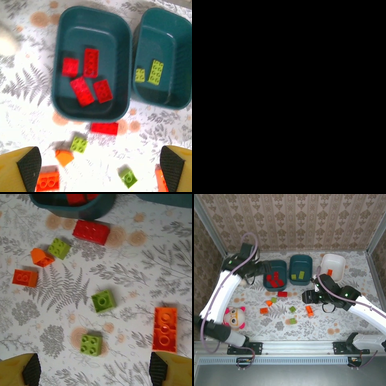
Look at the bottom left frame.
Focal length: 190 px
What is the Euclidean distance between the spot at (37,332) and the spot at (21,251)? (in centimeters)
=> I get 18.5 centimeters.
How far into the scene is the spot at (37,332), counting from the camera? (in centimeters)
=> Looks like 38.3 centimeters.
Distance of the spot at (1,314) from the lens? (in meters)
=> It's 0.426 meters away.
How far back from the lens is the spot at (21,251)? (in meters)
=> It's 0.429 meters away.
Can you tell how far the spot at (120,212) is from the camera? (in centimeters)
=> Estimated at 34.9 centimeters.
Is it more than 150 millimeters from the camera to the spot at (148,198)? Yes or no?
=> Yes
